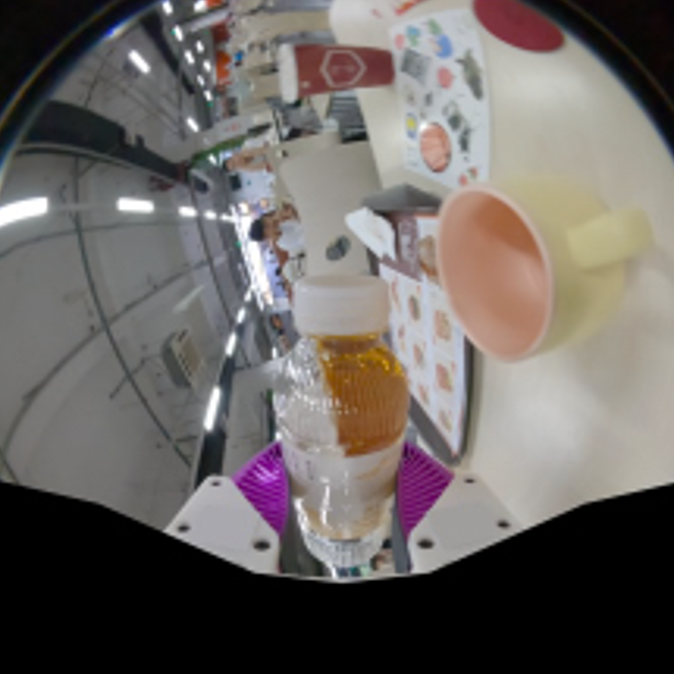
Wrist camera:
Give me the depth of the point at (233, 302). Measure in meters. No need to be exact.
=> 7.7 m
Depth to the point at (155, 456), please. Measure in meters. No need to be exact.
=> 3.4 m
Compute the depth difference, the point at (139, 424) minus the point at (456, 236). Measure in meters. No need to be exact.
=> 3.1 m
